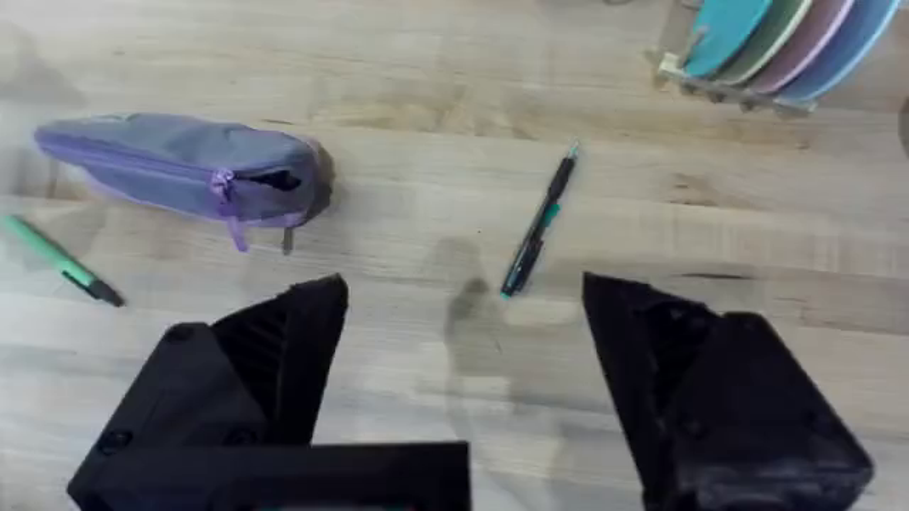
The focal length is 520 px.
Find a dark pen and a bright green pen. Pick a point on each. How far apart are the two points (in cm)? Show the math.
Dark pen: at (540, 219), depth ≈ 44.1 cm
Bright green pen: at (64, 263), depth ≈ 47.3 cm
Gap across the image ≈ 43.1 cm
Depth gap = 47.3 − 44.1 = 3.2 cm
Total distance = √(gap across the image² + depth gap²) = √(43.1² + 3.2²) = 43.2 cm
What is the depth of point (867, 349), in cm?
41.3
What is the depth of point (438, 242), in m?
0.45
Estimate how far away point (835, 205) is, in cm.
42.7
